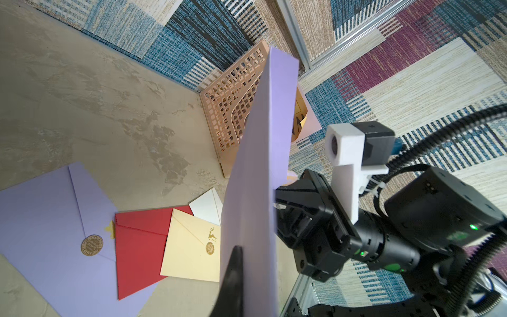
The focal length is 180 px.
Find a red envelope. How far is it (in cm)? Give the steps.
Location: (141, 227)
Opposite edges: (116, 254), (163, 252)
Apparent size = √((163 − 116)² + (254 − 252)²) = 47 px
Physical size ≈ 7.2 cm
Distance from the camera = focal length × physical size ÷ apparent size = 180 × 7.2 ÷ 47 = 27.6 cm
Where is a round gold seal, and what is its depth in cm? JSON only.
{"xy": [92, 245], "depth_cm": 24.1}
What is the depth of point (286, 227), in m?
0.196
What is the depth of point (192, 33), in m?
0.482
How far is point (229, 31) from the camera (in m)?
0.521
